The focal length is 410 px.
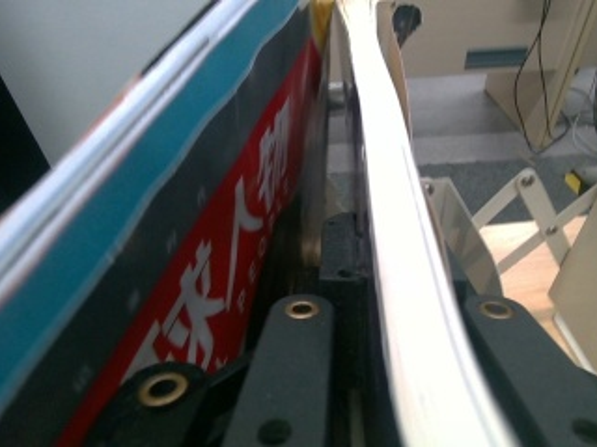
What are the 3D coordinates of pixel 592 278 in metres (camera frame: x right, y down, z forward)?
(0.211, 0.040, 0.272)

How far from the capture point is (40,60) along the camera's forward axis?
133.8cm

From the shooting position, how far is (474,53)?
132.8 centimetres

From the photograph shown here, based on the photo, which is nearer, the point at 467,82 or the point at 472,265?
the point at 472,265

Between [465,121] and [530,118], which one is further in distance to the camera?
[465,121]

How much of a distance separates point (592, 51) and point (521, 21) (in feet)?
1.032

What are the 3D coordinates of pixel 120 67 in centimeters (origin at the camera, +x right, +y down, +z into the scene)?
(-57.0, -50.3, 135.4)

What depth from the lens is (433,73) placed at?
54.23 inches

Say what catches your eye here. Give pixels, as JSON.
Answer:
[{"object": "red-and-teal book", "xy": [219, 231]}, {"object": "thin white book", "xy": [396, 187]}]

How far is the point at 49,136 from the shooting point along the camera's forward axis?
1532mm

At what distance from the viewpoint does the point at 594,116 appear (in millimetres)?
1652

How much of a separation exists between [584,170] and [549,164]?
12.4 cm

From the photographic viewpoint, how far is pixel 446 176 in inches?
58.98

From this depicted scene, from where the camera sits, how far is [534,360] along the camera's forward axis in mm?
57

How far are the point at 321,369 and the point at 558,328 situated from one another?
35.1cm

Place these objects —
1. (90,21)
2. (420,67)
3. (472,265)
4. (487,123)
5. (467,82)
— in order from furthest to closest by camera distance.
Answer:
(467,82)
(487,123)
(420,67)
(90,21)
(472,265)

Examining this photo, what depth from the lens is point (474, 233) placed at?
0.714 feet

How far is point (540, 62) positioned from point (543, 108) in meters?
0.206
